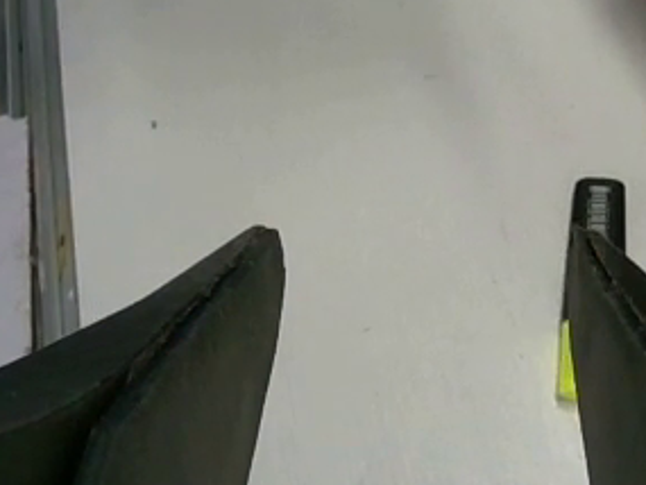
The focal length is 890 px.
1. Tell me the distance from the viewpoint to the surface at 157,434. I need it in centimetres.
9.4
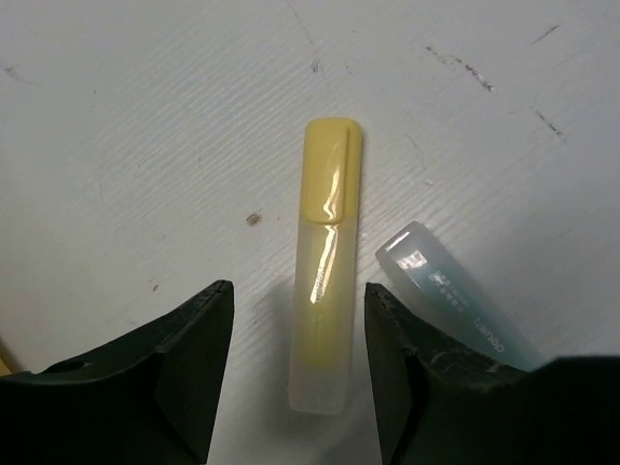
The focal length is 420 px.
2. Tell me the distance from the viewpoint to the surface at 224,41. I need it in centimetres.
20.1
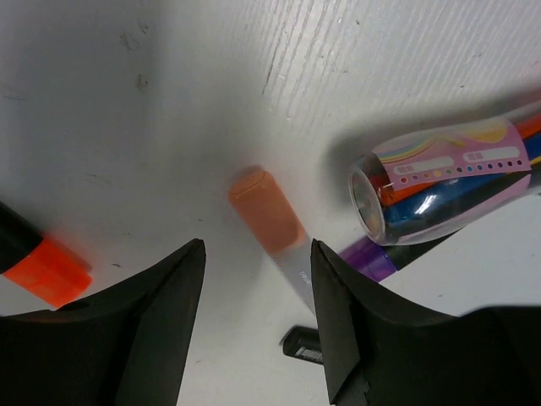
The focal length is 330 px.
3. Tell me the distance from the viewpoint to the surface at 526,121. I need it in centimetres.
14.1
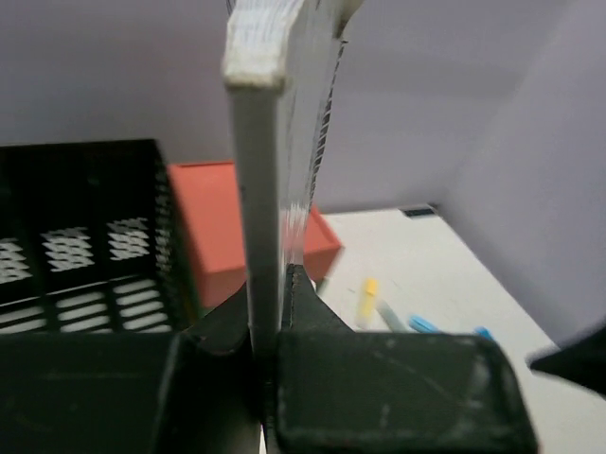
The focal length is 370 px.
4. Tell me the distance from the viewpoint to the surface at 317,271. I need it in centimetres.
51.7
